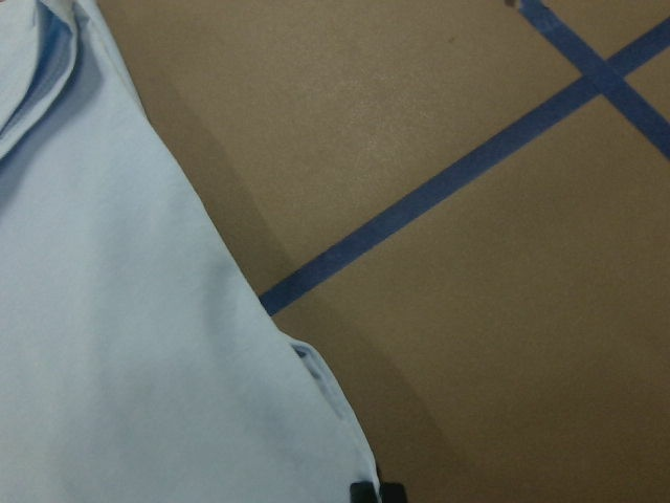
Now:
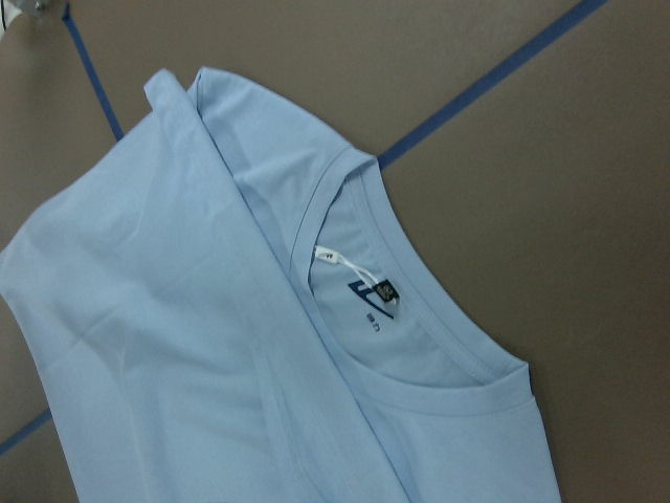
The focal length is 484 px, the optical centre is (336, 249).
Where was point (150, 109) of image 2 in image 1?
out of view
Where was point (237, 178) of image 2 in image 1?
out of view
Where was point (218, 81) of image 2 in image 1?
out of view
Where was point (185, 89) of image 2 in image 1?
out of view
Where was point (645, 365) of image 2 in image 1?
out of view
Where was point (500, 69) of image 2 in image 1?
[356, 243]
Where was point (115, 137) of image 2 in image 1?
out of view
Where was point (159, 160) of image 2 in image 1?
out of view
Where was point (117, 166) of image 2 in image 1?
out of view
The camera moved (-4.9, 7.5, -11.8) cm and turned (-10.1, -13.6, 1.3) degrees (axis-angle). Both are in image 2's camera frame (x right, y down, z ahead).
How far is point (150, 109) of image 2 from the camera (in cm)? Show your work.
Same point in image 1: out of view, so can't triangulate
Depth by eye ≈ 42.8 cm
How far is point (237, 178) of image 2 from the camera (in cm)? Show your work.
Same point in image 1: out of view, so can't triangulate
Depth by eye ≈ 37.8 cm
